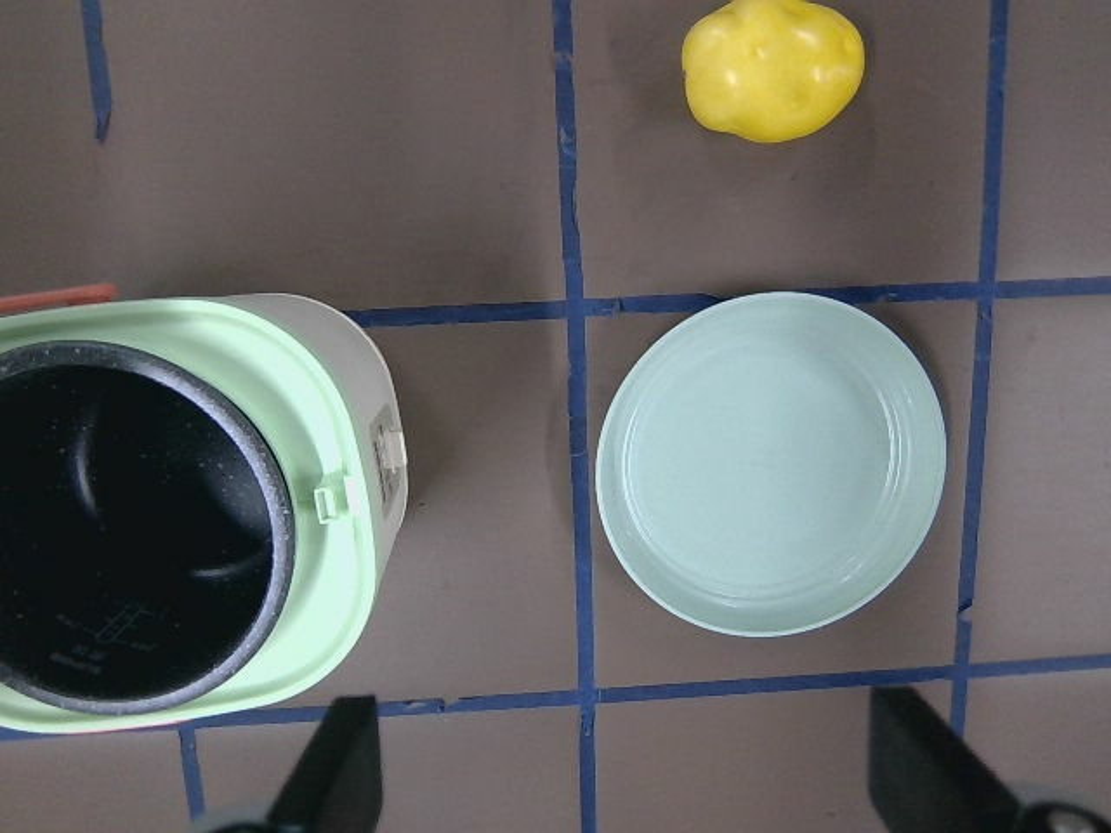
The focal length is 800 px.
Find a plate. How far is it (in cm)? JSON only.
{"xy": [769, 478], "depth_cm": 46.9}
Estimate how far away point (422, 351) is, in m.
0.45
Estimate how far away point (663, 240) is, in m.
0.45
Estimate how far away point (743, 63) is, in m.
0.39
